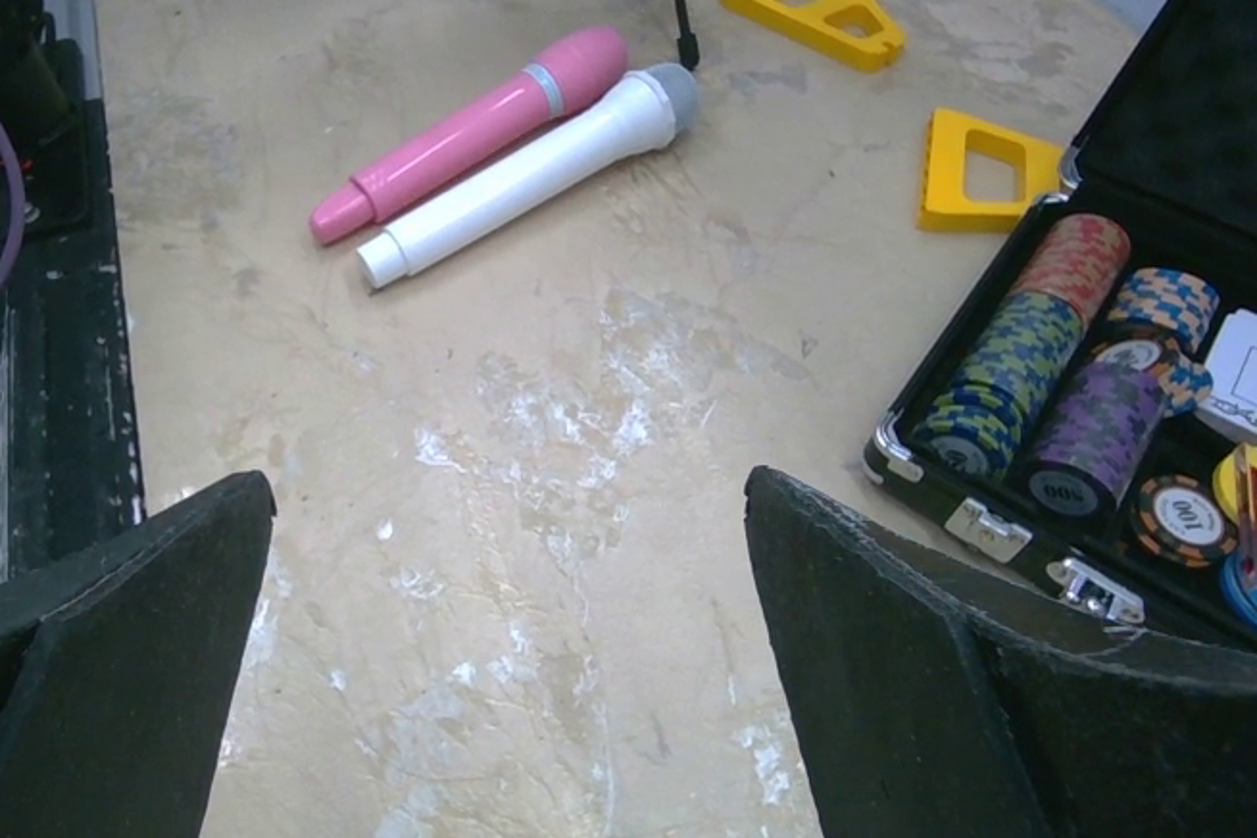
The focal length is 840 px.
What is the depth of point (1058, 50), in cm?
57.3
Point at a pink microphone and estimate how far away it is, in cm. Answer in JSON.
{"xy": [577, 68], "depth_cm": 51.5}
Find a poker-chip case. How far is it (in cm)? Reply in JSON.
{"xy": [1188, 166], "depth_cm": 42.4}
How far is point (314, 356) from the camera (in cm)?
45.1
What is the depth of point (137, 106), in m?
0.578
